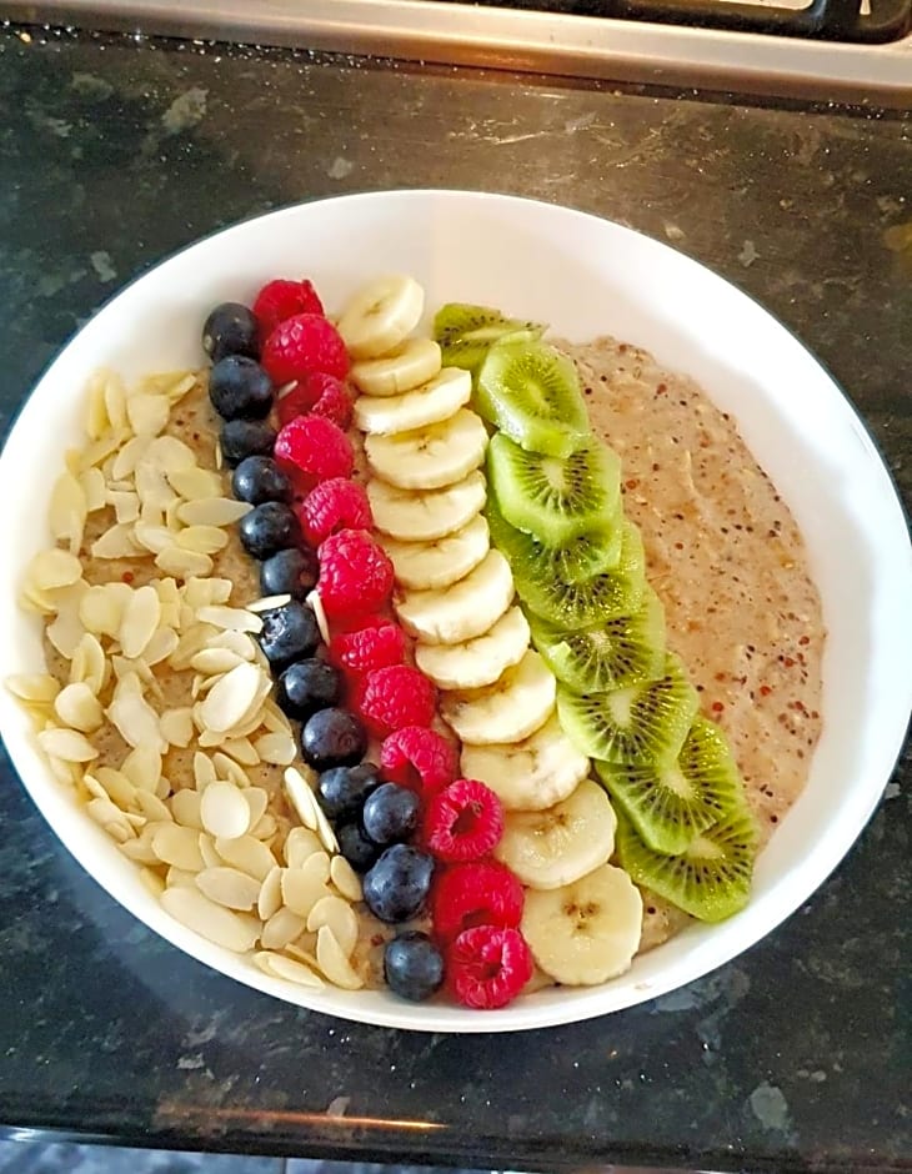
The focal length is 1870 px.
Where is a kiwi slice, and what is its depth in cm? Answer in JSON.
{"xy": [677, 789], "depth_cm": 44.0}
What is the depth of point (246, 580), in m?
0.457
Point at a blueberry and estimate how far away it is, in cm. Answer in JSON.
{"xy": [399, 883], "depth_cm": 40.7}
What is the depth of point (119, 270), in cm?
48.5
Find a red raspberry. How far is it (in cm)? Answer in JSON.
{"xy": [475, 898], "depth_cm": 41.2}
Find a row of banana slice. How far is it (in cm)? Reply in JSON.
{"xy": [484, 636], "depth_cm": 45.1}
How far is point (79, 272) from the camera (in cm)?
48.2
